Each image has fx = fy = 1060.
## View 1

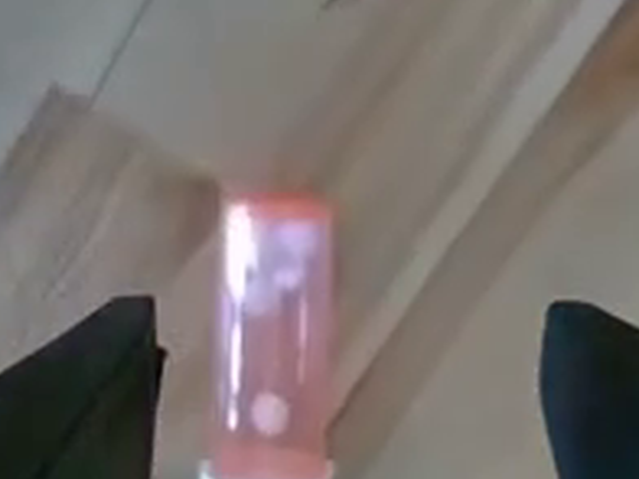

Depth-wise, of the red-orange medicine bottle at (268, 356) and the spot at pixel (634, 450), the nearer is the spot at pixel (634, 450).
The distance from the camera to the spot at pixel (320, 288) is 8.8 in.
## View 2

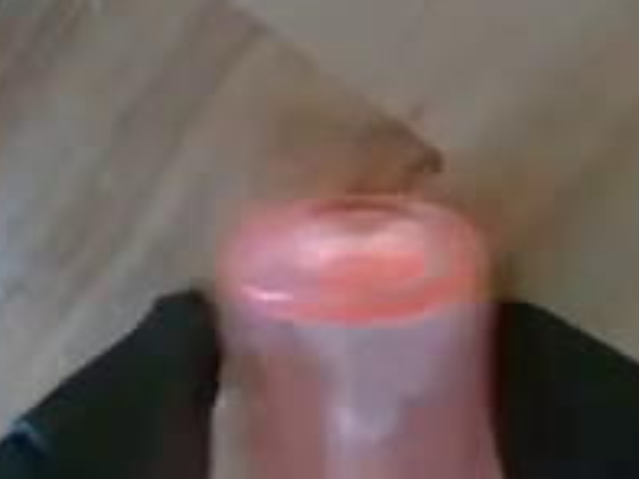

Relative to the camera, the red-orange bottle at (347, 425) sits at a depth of 3.9 in.
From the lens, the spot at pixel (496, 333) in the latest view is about 4.1 in away.
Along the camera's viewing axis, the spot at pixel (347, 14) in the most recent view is 3.6 in out.
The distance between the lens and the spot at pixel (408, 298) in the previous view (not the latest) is 9.0 in.
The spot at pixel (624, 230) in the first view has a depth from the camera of 9.1 in.
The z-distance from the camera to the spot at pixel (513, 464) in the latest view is 3.9 in.
